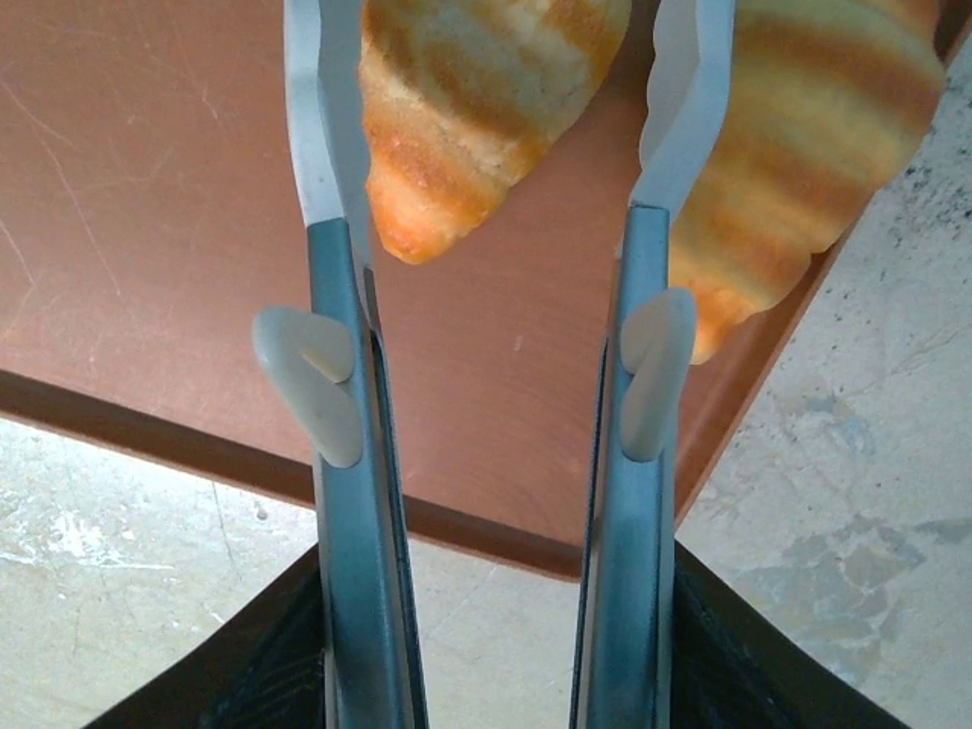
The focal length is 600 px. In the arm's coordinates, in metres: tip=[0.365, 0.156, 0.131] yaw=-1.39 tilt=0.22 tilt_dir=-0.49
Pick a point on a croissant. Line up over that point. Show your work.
Croissant: pixel (474, 84)
Spot straight below the gripper: (449, 352)
Error right in the image ≈ 0.007 m
Error up in the image ≈ 0.080 m
Image right, in the arm's axes = (cos(yaw), sin(yaw)) = (cos(-1.39), sin(-1.39)) = (0.180, -0.984)
Image up, in the arm's axes = (-sin(yaw), cos(yaw)) = (0.984, 0.180)
Move = error right * image right + error up * image up = 0.007 * (0.180, -0.984) + 0.080 * (0.984, 0.180) = (0.080, 0.008) m
Target = tip + move = (0.365, 0.156) + (0.080, 0.008) = (0.445, 0.164) m
Distance to move = sqrt(0.080^2 + 0.008^2) = 0.080 m
Lined up before moving (within 0.02 m)? 0.080 >= 0.02, so no
